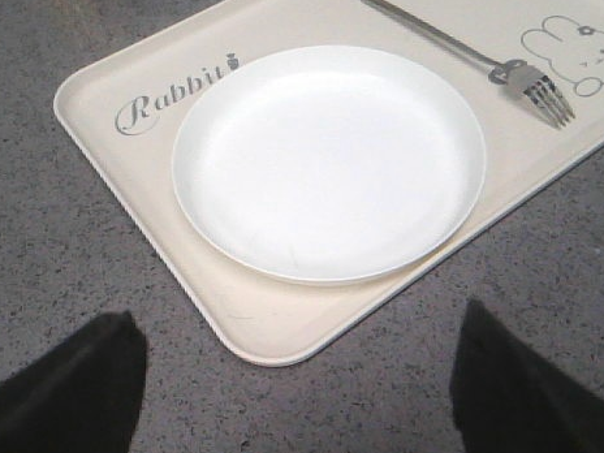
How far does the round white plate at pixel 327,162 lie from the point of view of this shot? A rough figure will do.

39 cm

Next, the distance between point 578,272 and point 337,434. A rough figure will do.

15 cm

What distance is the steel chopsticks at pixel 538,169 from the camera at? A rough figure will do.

Steel chopsticks not visible

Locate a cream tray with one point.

274,336

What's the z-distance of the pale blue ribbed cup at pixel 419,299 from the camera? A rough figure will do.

No pale blue ribbed cup in this image

